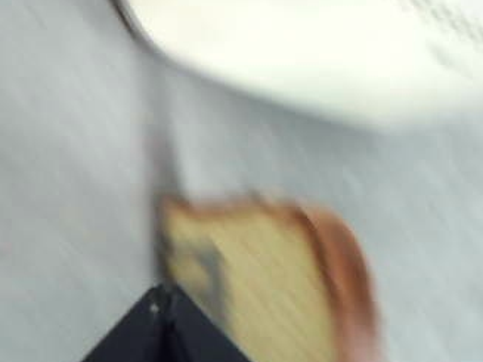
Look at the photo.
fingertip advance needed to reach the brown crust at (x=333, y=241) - 0.14 meters.
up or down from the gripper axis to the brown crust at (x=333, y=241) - Down.
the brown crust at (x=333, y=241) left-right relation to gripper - Right.
